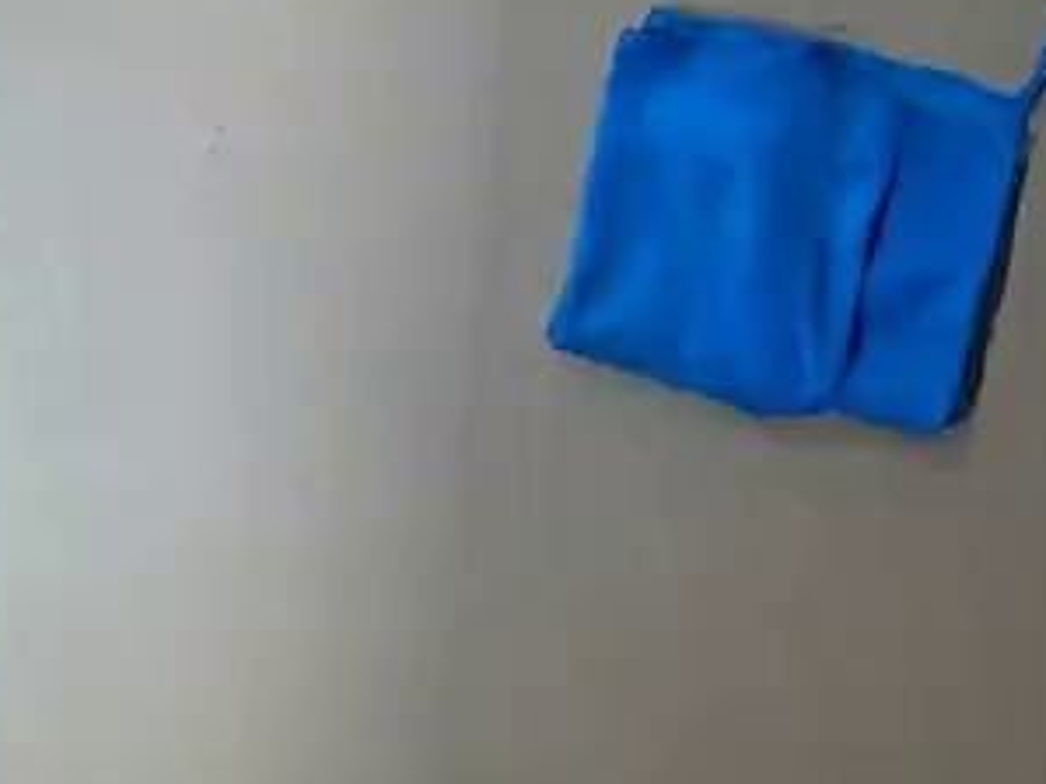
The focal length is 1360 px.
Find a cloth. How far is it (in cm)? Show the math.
Location: (799, 194)
Edge pixels: (600, 128), (1008, 226)
Apparent size = sqrt((1008 - 600)^2 + (226 - 128)^2) = 420 px
Real size ≈ 16.9 cm
Distance from the camera = focal length * real size / apparent size = 1360 * 16.9 / 420 = 54.7 cm
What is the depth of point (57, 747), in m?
0.600
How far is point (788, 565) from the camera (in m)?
0.575
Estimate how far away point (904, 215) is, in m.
0.546
